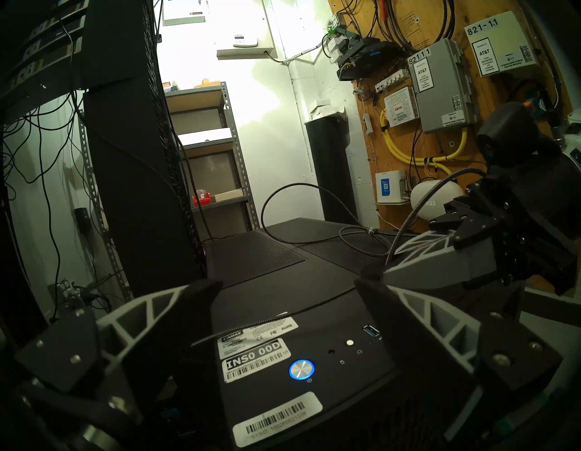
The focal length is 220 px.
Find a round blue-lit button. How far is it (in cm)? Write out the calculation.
Pixel: (301, 370)
Opposite edges: (288, 373), (314, 366)
Span in the image = sqrt((314 - 288)**2 + (373 - 366)**2) = 27 px
Physical span ~ 1.8 cm
Distance from the camera = focal length * physical span / span in the image = 220 * 1.8 / 27 = 14.7 cm
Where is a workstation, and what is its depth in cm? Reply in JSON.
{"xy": [285, 284], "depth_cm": 28.0}
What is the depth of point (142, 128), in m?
0.380
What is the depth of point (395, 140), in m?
1.277
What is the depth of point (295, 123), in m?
1.845
